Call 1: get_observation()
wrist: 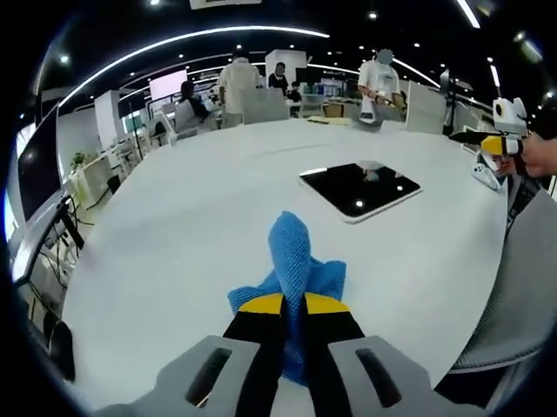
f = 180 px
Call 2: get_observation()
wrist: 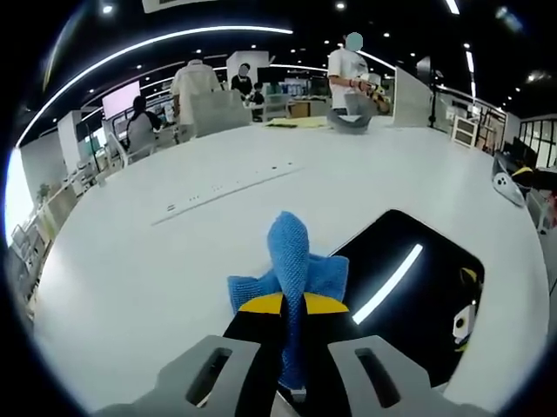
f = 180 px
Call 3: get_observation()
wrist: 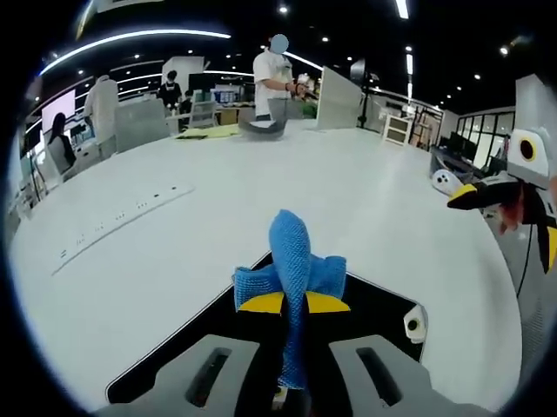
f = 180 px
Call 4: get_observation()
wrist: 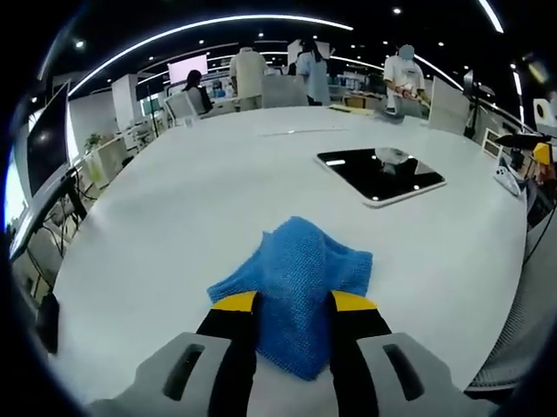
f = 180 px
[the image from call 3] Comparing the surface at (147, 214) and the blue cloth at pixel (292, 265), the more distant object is the surface at (147, 214).
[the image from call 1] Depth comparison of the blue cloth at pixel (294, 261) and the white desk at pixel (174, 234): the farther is the white desk.
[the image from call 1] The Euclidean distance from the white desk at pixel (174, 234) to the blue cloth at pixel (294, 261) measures 22 centimetres.
